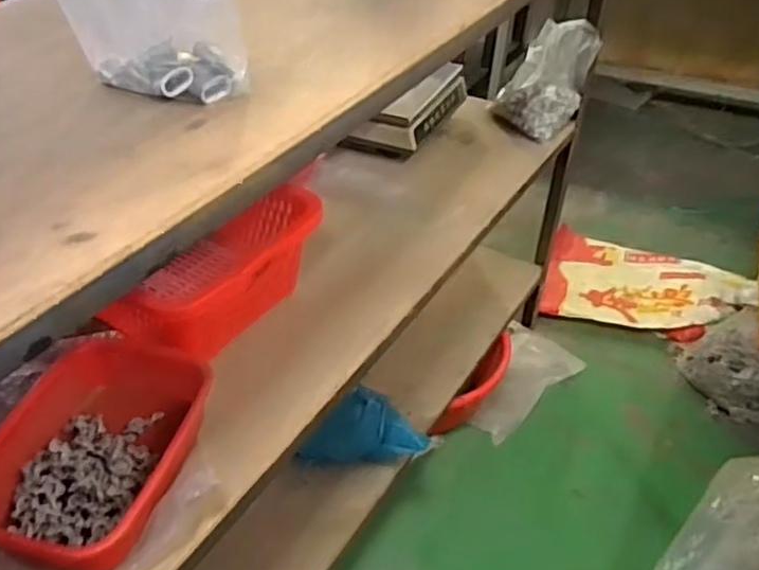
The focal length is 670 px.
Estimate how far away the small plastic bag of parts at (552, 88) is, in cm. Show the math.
Opposite edges: (589, 22), (517, 132)
Real span ≈ 26.3 cm
Span in the image = √((589 − 517)² + (132 − 22)²) = 131 px
Depth = focal length × real span / span in the image = 670 × 26.3 / 131 = 134.5 cm
